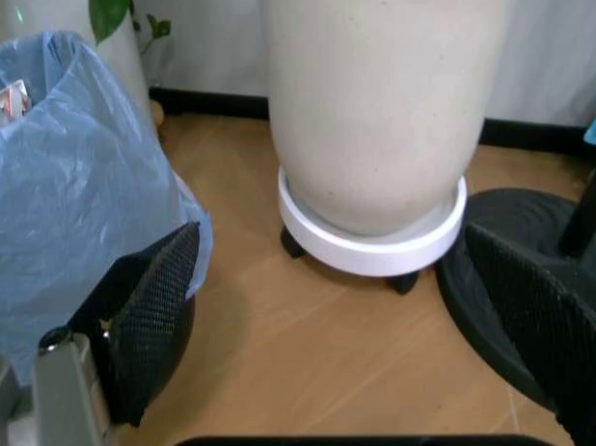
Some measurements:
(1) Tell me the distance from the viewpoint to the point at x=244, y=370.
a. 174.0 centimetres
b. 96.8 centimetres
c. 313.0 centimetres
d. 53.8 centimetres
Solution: d
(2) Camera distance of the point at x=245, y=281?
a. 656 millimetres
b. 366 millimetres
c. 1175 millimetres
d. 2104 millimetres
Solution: a
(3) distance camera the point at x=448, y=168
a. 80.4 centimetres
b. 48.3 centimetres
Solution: b
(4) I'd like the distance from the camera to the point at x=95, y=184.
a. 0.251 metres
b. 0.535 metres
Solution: a
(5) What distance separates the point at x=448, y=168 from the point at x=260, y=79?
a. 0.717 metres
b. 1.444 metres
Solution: a
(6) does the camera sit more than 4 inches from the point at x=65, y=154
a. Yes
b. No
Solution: a
